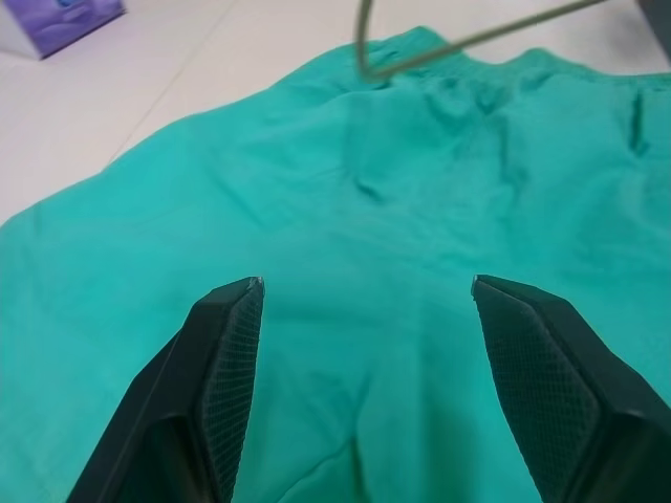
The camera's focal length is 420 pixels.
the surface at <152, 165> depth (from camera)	9.7 inches.
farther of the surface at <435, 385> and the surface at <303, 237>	The surface at <303, 237>.
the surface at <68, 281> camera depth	7.7 inches.
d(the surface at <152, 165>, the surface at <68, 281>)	3.3 inches.
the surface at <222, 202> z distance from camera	8.7 inches.
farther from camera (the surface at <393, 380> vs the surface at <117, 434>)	The surface at <393, 380>.
